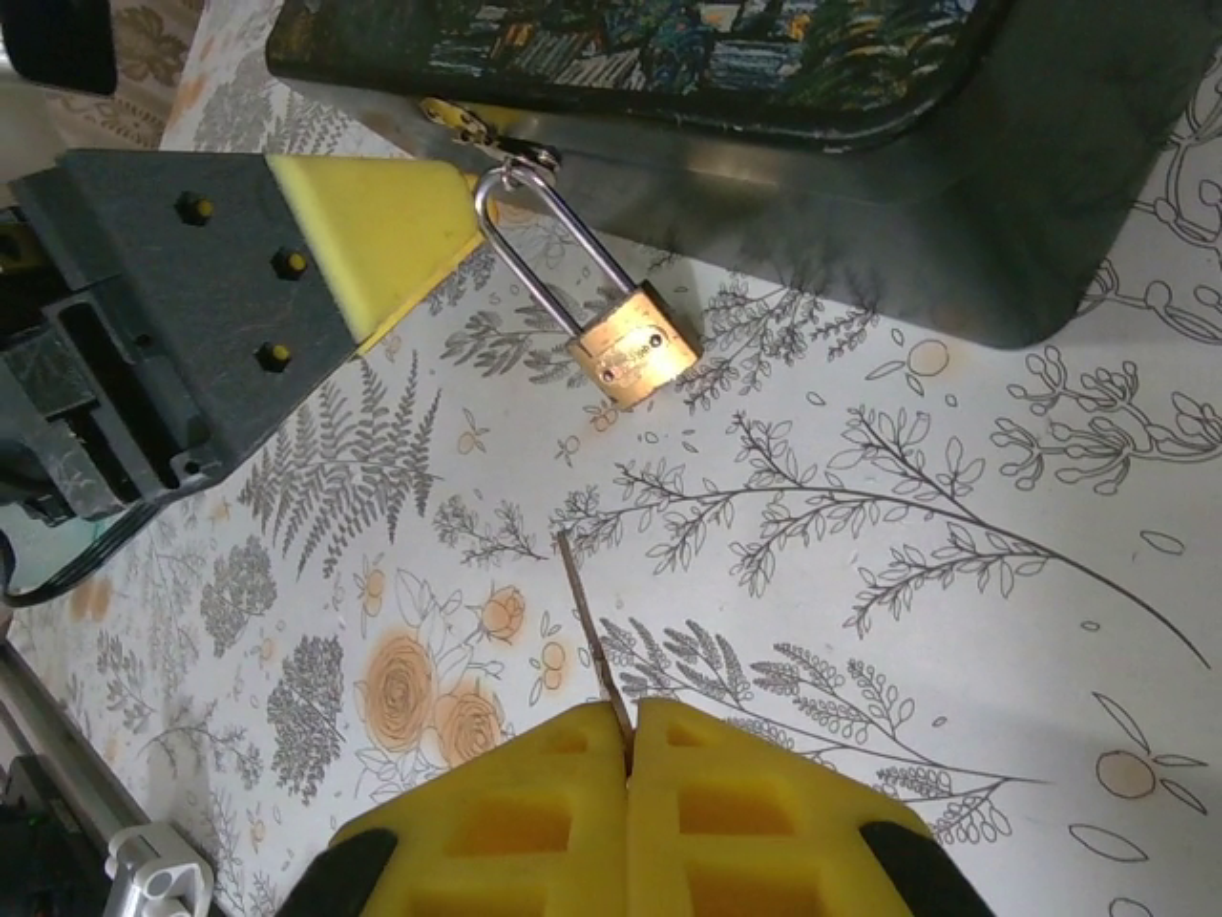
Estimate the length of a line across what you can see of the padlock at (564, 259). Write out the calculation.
True size ≈ 7.0 cm
Endpoints: (494, 168), (661, 384)
Size in the image = √((661 − 494)² + (384 − 168)²) = 273 px
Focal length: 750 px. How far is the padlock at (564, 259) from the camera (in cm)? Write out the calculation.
Distance = focal length × true size ÷ size in the image = 750 × 7.0 ÷ 273 = 19.2 cm
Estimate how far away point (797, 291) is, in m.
0.195
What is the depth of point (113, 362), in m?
0.145
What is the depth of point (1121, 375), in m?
0.144
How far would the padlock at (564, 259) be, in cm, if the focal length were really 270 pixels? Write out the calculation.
Distance = focal length × true size ÷ size in the image = 270 × 7.0 ÷ 273 = 6.9 cm
